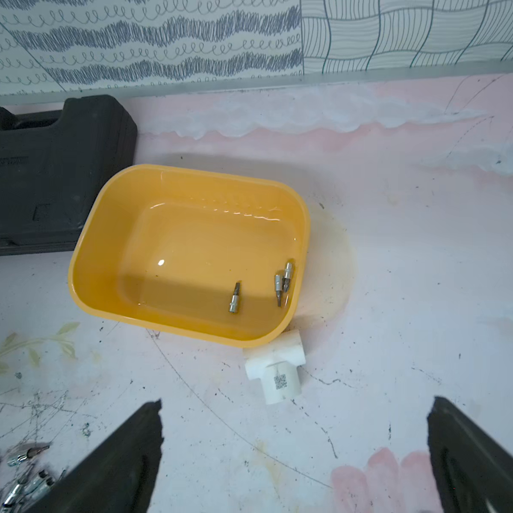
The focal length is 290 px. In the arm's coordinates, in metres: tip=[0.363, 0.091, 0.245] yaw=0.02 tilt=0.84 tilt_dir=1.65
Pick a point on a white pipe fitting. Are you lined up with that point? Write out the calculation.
White pipe fitting: at (275, 369)
Going straight down, the gripper lands at: (306, 386)
Error right in the image ≈ -0.029 m
Error up in the image ≈ 0.015 m
Image right, in the arm's axes = (cos(yaw), sin(yaw)) = (cos(0.02), sin(0.02)) = (1.000, 0.020)
Image up, in the arm's axes = (-sin(yaw), cos(yaw)) = (-0.020, 1.000)
Move = error right × image right + error up × image up = -0.029 × (1.000, 0.020) + 0.015 × (-0.020, 1.000) = (-0.029, 0.014) m
Target = tip + move = (0.363, 0.091) + (-0.029, 0.014) = (0.334, 0.105) m
Length of the move = √((-0.029)² + 0.014²) = 0.032 m
Lined up (within 0.02 m)? 0.032 ≥ 0.02, so no
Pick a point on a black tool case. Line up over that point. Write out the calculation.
Black tool case: at (9, 178)
Going straight down, the gripper lands at: (306, 386)
Error right in the image ≈ -0.352 m
Error up in the image ≈ 0.211 m
Image right, in the arm's axes = (cos(yaw), sin(yaw)) = (cos(0.02), sin(0.02)) = (1.000, 0.020)
Image up, in the arm's axes = (-sin(yaw), cos(yaw)) = (-0.020, 1.000)
Move = error right × image right + error up × image up = -0.352 × (1.000, 0.020) + 0.211 × (-0.020, 1.000) = (-0.356, 0.204) m
Target = tip + move = (0.363, 0.091) + (-0.356, 0.204) = (0.007, 0.295) m
Length of the move = √((-0.356)² + 0.204²) = 0.410 m
Lined up before the move (within 0.02 m)? 0.410 ≥ 0.02, so no
